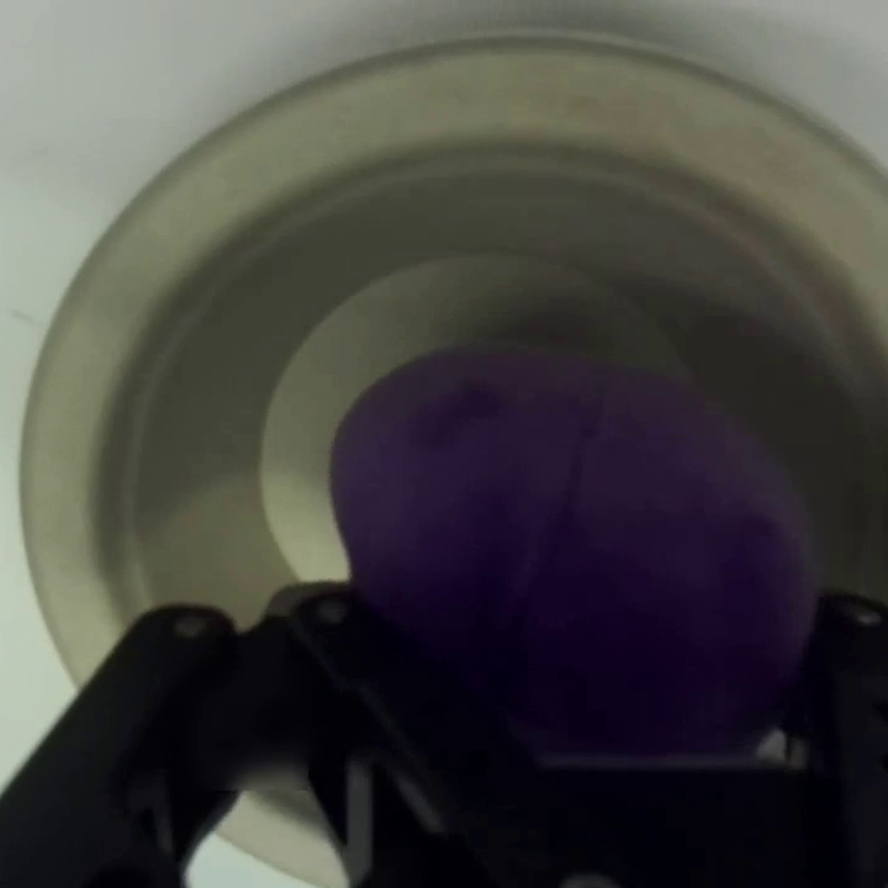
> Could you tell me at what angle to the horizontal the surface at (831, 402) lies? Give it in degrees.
61 deg
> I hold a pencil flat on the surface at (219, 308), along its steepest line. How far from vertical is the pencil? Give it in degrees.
28 deg
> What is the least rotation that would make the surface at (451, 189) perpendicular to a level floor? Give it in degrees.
30 deg
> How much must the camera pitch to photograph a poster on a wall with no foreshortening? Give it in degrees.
68 deg
